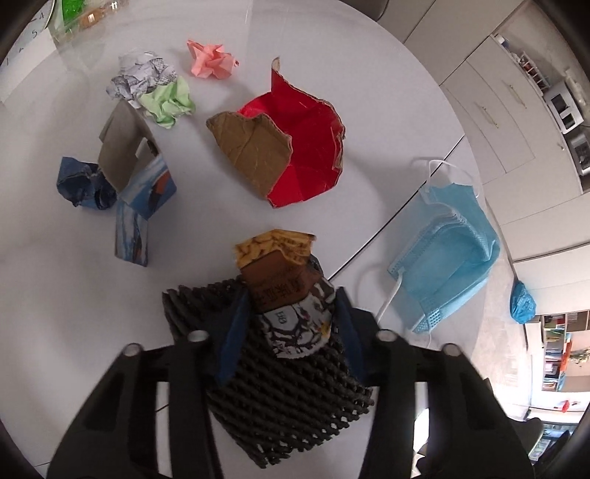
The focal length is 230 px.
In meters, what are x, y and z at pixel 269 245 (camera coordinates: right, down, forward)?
(-0.010, 0.003, 0.110)

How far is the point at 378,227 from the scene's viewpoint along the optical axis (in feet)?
0.55

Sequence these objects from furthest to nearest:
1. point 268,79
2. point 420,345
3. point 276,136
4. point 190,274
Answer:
point 268,79 → point 420,345 → point 190,274 → point 276,136

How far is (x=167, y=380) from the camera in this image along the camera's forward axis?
0.201 ft

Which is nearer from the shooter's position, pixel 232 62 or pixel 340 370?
pixel 340 370

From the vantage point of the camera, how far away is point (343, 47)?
0.22 m

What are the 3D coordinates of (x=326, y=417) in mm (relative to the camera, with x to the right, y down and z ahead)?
(23, 115, 113)

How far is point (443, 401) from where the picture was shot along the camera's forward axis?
45mm

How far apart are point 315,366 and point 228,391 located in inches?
2.09

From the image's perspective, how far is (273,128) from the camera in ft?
0.35

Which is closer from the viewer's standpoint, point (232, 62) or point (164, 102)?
point (164, 102)

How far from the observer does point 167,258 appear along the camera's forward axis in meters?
0.13

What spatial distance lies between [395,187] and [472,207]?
0.07 meters

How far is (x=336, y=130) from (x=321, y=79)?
12.5 centimetres

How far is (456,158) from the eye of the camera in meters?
0.22

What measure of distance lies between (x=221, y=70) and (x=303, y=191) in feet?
0.47

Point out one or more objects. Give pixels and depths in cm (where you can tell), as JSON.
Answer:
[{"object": "blue face mask", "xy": [446, 254], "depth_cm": 13.9}, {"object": "blue carton", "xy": [136, 184], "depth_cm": 9.1}, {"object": "white round table", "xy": [55, 258]}, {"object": "black foam net", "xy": [280, 390]}, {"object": "dark blue wad", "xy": [81, 184]}]

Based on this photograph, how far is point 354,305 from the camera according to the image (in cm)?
14.9
